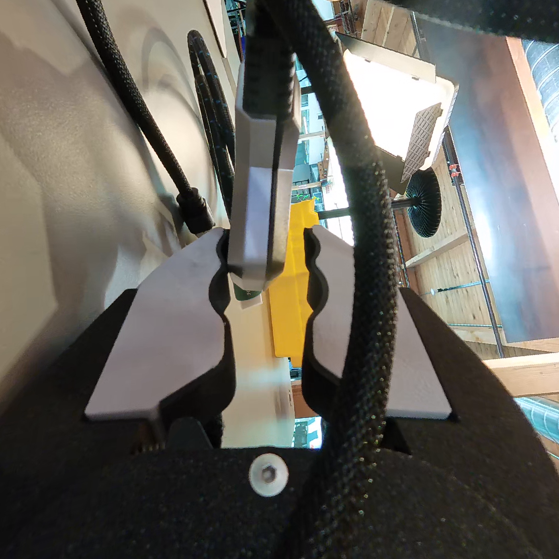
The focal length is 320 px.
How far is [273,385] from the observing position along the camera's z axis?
0.493 m

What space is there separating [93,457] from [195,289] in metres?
0.045

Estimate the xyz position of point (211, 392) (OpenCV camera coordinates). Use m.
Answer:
(-0.015, 0.024, 0.072)

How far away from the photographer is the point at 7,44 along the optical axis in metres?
0.074

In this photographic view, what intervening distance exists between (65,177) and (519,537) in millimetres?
123

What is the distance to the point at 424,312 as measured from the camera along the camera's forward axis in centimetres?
8.7

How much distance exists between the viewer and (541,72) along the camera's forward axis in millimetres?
1716

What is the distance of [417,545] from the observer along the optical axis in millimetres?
46

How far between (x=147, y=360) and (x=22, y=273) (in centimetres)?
3.6

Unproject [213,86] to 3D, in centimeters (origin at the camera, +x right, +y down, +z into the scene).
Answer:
(-3.7, -10.7, 17.0)

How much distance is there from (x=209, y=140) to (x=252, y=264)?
0.602 feet

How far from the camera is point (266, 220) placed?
3.70 inches

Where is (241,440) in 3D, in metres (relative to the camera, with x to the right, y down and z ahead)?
(-0.031, 0.123, 0.259)

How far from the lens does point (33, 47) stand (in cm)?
8.2

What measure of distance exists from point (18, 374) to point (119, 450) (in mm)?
33

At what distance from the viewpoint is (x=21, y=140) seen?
0.076 m

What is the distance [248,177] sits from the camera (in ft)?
0.289

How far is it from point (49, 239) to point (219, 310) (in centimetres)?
5.1
